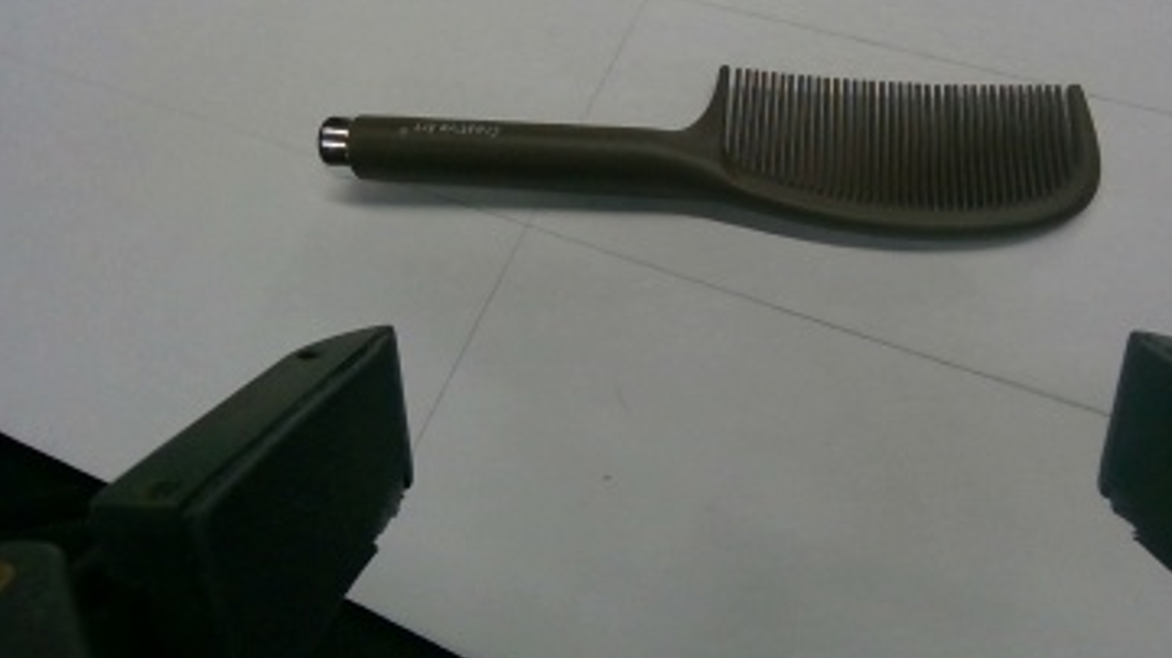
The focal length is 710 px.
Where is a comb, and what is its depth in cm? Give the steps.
Location: (903, 157)
Edges: (324, 124), (1097, 163)
Size in the image = √((1097 - 324)² + (163 - 124)²) = 774 px
Physical size ≈ 21.6 cm
Distance = focal length · physical size / size in the image = 710 · 21.6 / 774 = 19.8 cm
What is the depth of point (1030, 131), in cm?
19.7
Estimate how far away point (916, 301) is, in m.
0.186
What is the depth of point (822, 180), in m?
0.195
